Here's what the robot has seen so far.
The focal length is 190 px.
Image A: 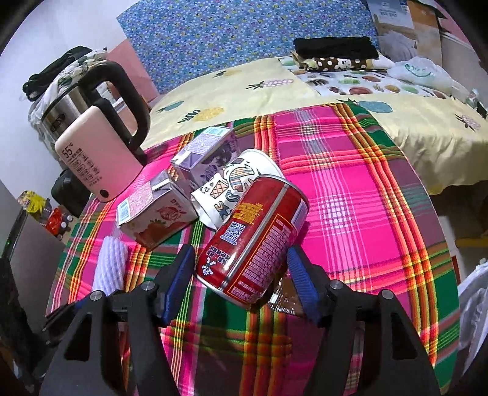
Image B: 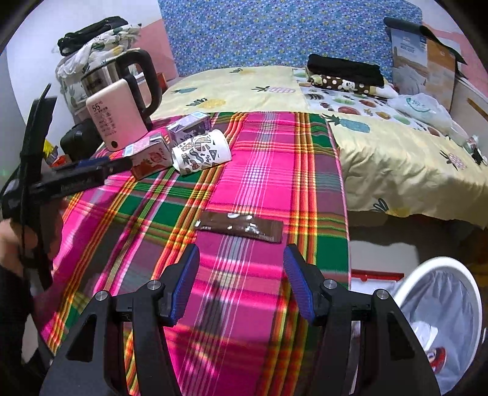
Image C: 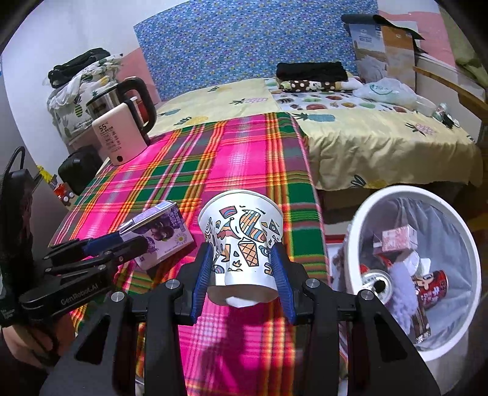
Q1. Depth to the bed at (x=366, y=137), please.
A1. approximately 47.0 centimeters

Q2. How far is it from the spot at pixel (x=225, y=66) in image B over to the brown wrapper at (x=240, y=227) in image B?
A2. approximately 137.0 centimeters

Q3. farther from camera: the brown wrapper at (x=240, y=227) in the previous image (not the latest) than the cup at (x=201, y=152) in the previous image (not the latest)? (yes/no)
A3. no

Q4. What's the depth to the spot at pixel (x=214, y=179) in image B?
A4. approximately 25.6 centimeters

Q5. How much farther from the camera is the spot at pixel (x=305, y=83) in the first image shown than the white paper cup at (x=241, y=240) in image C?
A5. 45.3 centimeters

